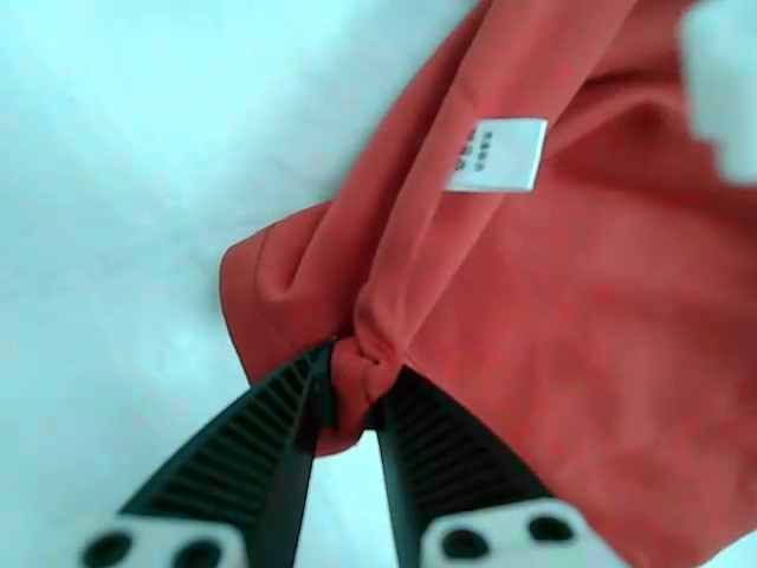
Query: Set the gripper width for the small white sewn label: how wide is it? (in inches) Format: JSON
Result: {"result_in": 0.7}
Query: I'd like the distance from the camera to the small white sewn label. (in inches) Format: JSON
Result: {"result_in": 5.0}
